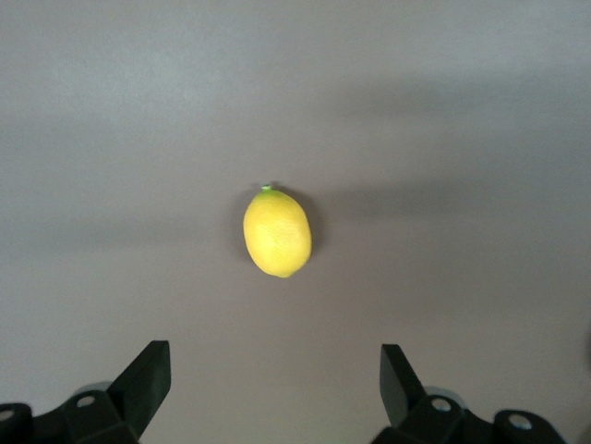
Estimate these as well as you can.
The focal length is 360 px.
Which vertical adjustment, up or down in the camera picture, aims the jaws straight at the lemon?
In my own camera frame, to point at the lemon I have to go up.
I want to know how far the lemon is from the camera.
The image puts the lemon at a depth of 33.3 cm.
